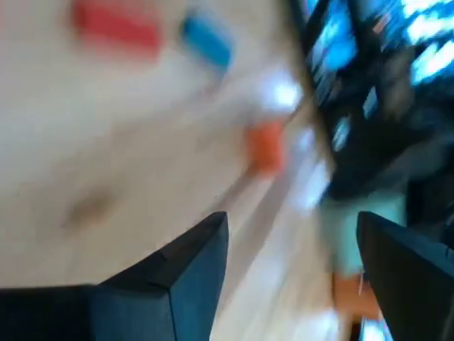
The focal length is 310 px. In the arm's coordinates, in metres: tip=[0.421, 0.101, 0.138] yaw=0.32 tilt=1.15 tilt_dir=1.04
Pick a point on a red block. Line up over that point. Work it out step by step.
Red block: at (109, 23)
Where the gripper would land: (72, 238)
Gap right in the image ≈ -0.007 m, after correcting for the viewing angle (in raw pixels, the point is right of the landing spot)
Gap up in the image ≈ 0.145 m
Image right, in the arm's axes = (cos(yaw), sin(yaw)) = (cos(0.32), sin(0.32)) = (0.949, 0.315)
Image up, in the arm's axes = (-sin(yaw), cos(yaw)) = (-0.315, 0.949)
Move = gap right · image right + gap up · image up = -0.007 · (0.949, 0.315) + 0.145 · (-0.315, 0.949) = (-0.052, 0.135) m
Goal = tip + move = (0.421, 0.101) + (-0.052, 0.135) = (0.369, 0.236) m
Length of the move = √((-0.052)² + 0.135²) = 0.145 m
Lined up before moving (within 0.02 m)? 0.145 ≥ 0.02, so no
